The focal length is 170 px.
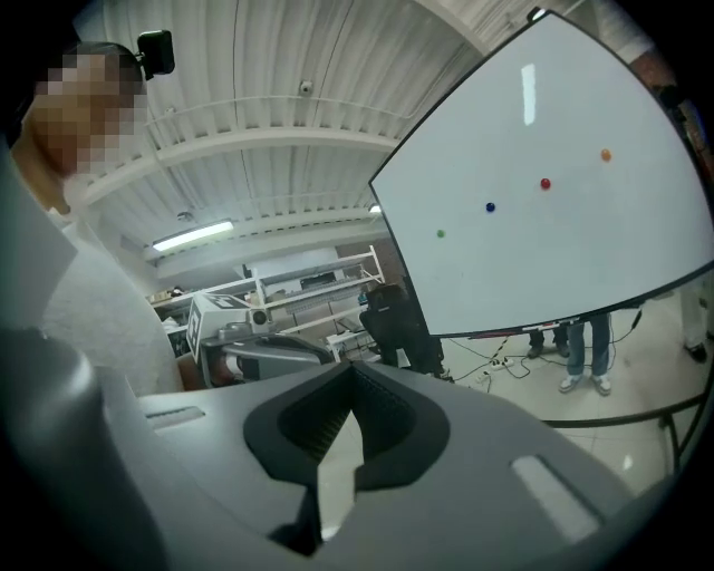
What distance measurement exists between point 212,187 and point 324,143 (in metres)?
1.426

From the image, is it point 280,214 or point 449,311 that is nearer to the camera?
point 449,311

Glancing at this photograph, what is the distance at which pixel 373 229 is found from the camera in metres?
3.828

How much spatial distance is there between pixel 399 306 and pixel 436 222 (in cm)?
75.7

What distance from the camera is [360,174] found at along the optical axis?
2314mm

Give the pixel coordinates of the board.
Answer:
(536,212)

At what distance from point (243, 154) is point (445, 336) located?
2342mm

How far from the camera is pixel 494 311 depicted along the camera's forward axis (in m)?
0.504

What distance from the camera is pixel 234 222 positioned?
88.66 inches

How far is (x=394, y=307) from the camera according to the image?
4.140 ft

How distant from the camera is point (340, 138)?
4.892 feet

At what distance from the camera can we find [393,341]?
1.273 metres

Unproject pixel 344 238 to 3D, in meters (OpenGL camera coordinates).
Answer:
(-0.267, 0.962, -3.535)

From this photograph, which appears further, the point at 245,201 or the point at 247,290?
the point at 247,290

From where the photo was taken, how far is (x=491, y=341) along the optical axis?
1.715 metres

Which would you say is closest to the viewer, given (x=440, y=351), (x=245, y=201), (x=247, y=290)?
(x=440, y=351)

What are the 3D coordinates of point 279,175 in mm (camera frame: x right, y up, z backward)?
(-976, 1359, -1812)

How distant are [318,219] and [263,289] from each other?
1535 mm
